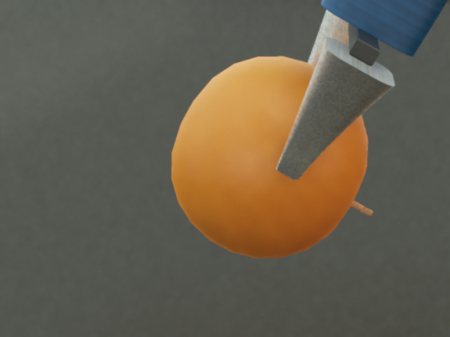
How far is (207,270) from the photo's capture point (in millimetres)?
506

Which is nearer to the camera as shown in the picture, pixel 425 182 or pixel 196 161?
pixel 196 161

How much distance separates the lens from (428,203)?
0.597 metres

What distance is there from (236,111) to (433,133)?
0.453 meters

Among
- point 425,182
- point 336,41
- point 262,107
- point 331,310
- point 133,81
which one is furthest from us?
point 133,81

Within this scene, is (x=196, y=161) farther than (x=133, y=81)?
No

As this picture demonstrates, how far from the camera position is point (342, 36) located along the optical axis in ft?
1.251

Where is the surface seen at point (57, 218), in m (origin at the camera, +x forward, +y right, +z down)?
(0.581, -0.111, 0.033)

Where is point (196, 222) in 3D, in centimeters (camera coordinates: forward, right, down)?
(34.6, -1.1, 2.1)

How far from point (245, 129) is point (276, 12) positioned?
3.315 feet

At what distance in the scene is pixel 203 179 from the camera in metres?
0.329

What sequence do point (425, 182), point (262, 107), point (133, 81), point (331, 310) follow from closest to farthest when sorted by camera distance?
point (262, 107), point (331, 310), point (425, 182), point (133, 81)

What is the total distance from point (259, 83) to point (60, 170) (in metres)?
0.370

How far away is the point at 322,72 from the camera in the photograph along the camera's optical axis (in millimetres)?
281

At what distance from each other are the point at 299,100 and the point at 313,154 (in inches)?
1.08

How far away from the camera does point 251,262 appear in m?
0.515

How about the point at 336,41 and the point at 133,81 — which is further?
the point at 133,81

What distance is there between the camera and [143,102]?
33.46 inches

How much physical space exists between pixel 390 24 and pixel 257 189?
75 millimetres

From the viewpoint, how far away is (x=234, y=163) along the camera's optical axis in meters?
0.321

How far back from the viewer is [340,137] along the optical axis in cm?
32.8

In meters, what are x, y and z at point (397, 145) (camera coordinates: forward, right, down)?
(0.713, 0.140, -0.018)
